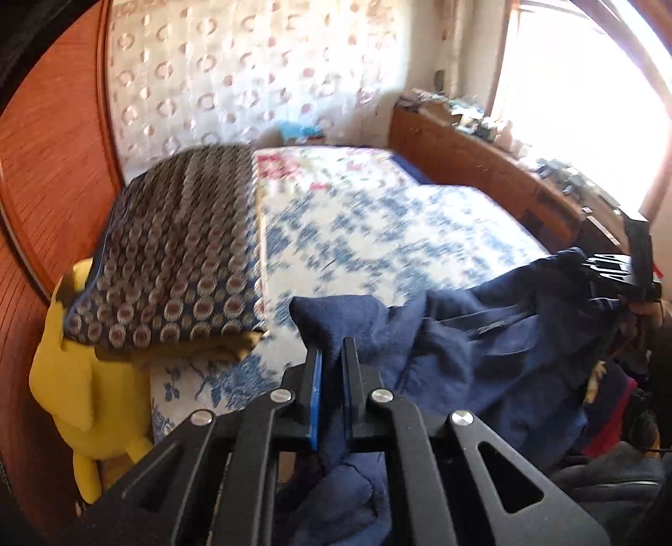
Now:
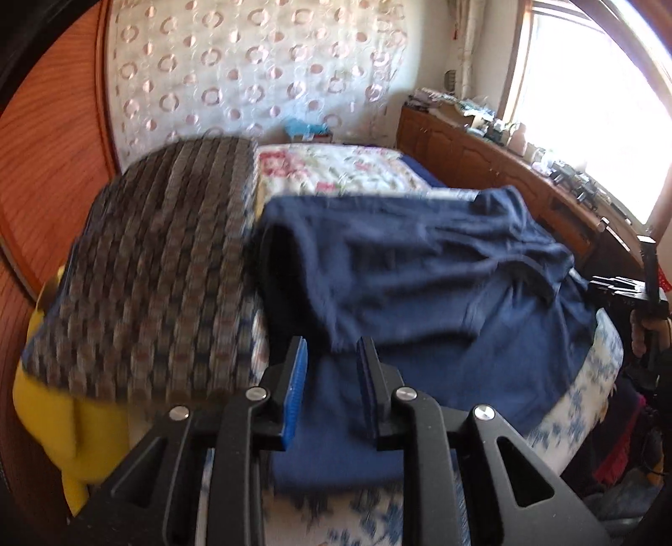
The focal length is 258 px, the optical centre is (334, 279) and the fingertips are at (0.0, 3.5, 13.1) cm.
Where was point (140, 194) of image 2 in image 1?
[159, 195]
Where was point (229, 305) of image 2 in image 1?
[237, 271]
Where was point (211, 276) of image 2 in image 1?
[223, 252]
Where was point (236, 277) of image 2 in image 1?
[243, 252]
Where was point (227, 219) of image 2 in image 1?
[234, 212]
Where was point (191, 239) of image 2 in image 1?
[207, 227]
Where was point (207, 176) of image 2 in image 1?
[216, 180]
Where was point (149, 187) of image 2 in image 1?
[167, 188]
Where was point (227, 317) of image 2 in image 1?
[236, 279]
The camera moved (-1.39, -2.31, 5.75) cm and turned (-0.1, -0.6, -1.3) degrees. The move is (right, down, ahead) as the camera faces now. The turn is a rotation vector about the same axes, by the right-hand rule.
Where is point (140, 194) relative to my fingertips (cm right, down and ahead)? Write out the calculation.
In image 1: (159, 195)
Lens distortion: too large to triangulate
Depth by eye ≈ 19.4 cm
Right of the camera ≈ -19.4 cm
Down from the camera ≈ -8.5 cm
From the fingertips = (right, down, depth) − fingertips = (-19.4, -8.5, 19.4) − (0.0, 3.5, 13.1) = (-19.4, -12.0, 6.3) cm
If I closed now, would that point be between the fingertips? no
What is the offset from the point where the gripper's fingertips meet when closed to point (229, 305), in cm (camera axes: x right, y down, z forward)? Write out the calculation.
In image 1: (237, 271)
Lens distortion: small
Without the rotation = (237, 271) rotated by (0.1, 0.6, 1.3) degrees = (240, 268)
Shift in y = 268 − 305 = -37 px
Pixels from centre = 268 − 279 = -11 px
Depth = (focal length × move down − pixels from centre × move ahead) / shift = (258 × (-2.31) − (-11) × 5.75) / (-37) = (-595.98 − (-63.25)) / (-37) = -532.73 / (-37) = 14.4 cm
Right of the camera ≈ -6.3 cm
Down from the camera ≈ 1.5 cm
From the fingertips = (right, down, depth) − fingertips = (-6.3, 1.5, 14.4) − (0.0, 3.5, 13.1) = (-6.3, -2.0, 1.3) cm
If I closed now, would that point be between the fingertips? no
